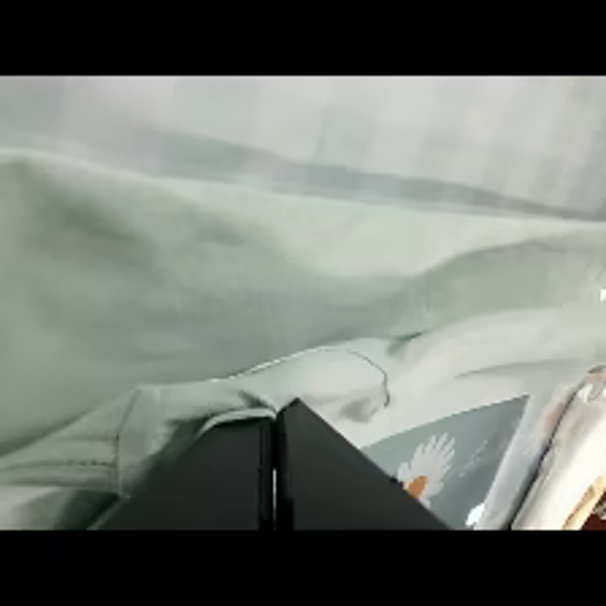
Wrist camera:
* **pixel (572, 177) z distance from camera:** 50.7cm
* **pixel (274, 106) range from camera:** 26.3cm
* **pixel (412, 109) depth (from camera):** 32.9cm
